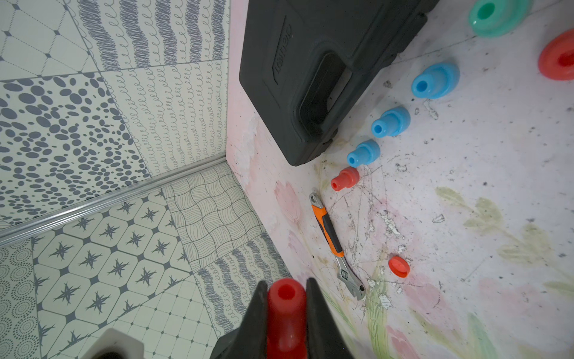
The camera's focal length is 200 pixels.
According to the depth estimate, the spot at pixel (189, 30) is 435 millimeters from the camera.
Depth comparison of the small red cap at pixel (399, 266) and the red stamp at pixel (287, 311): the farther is the small red cap.
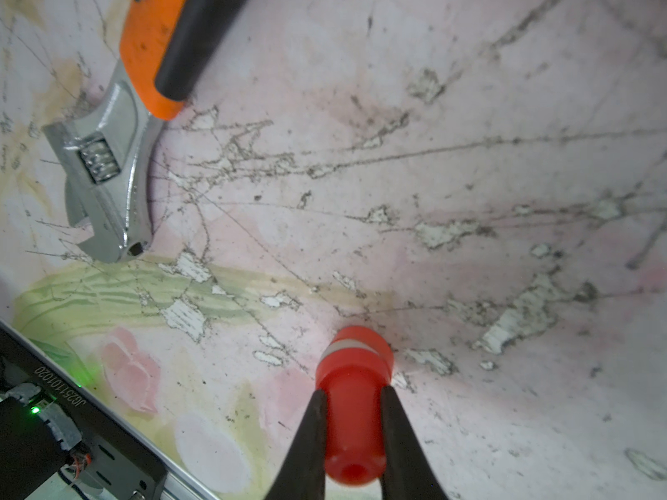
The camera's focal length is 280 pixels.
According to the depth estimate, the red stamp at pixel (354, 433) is 73 millimeters from the camera.
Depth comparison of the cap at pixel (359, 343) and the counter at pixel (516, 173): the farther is the cap.
